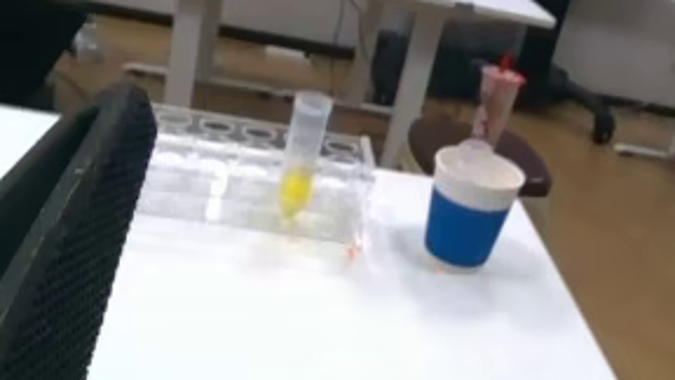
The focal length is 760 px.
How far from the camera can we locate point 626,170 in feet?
9.85

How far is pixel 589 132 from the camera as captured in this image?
131.22 inches

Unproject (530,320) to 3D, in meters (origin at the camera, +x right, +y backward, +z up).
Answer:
(0.159, -0.618, -0.106)

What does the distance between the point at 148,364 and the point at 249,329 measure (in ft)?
0.25

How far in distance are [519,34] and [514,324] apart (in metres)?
3.06

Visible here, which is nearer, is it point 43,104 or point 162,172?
point 162,172

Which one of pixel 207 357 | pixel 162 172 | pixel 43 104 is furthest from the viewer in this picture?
pixel 43 104

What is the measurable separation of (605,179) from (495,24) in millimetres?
961

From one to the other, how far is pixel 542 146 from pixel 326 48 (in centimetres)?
119.2

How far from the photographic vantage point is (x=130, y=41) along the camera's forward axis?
10.728ft

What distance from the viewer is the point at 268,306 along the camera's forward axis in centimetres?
57.3

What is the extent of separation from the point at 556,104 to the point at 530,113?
305 mm

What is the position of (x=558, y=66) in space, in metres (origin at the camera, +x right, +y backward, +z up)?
(1.129, -3.759, 0.624)

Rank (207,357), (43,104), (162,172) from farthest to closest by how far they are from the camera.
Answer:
(43,104) > (162,172) > (207,357)

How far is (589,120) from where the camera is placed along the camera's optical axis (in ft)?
11.40

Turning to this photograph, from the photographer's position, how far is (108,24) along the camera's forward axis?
3414 mm

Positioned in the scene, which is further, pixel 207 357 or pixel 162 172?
pixel 162 172

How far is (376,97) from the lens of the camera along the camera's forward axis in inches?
125.10

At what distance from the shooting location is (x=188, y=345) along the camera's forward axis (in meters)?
0.52

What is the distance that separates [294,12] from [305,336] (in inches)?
126.19

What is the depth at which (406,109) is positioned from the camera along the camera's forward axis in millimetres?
2009

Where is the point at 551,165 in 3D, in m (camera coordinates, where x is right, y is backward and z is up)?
(0.835, -2.896, 0.096)
